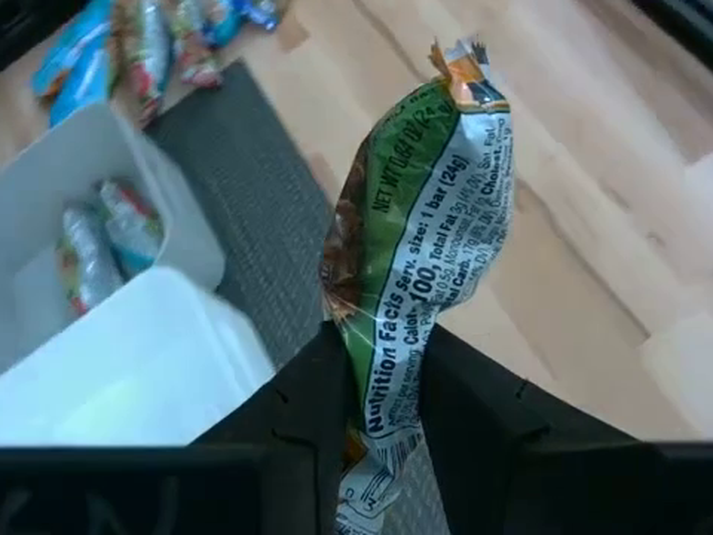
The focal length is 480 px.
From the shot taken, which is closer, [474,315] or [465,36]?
[474,315]

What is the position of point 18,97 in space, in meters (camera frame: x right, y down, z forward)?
(-0.331, -0.166, 0.462)

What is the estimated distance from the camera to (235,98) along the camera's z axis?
1.273 ft

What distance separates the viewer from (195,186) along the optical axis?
14.81 inches

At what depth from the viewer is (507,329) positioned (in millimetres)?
289

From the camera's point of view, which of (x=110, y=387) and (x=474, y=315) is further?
(x=110, y=387)

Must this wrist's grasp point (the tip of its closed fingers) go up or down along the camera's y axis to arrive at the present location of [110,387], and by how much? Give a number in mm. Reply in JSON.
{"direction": "down", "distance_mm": 68}

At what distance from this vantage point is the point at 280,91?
14.92 inches

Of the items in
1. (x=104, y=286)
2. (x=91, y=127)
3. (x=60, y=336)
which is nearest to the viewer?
(x=60, y=336)

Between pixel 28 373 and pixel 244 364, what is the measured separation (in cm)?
13.3

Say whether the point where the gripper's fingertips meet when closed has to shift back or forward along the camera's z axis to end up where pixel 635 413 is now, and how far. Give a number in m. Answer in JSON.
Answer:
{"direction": "forward", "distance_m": 0.151}

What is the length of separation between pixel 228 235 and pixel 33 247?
0.555 feet

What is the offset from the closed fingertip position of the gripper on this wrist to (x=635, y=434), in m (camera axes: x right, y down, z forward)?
(0.139, 0.070, 0.148)

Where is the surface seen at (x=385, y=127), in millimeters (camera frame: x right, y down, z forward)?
(5, -24, 83)

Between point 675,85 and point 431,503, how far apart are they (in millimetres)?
290

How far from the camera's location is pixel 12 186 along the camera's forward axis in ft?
1.097

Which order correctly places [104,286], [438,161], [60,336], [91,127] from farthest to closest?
1. [104,286]
2. [91,127]
3. [60,336]
4. [438,161]

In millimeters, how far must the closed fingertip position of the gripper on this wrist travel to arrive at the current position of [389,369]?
19

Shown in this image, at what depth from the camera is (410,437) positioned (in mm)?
98

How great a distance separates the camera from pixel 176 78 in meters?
0.411

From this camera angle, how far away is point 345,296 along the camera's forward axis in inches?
3.67

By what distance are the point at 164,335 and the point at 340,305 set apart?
27.4 centimetres

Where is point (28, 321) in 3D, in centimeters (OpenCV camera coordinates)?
(-26.2, 4.3, 37.8)

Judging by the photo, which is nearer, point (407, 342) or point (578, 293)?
point (407, 342)

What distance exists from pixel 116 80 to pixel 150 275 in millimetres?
257

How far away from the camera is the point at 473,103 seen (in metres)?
0.076

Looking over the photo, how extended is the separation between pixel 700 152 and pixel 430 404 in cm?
28.4
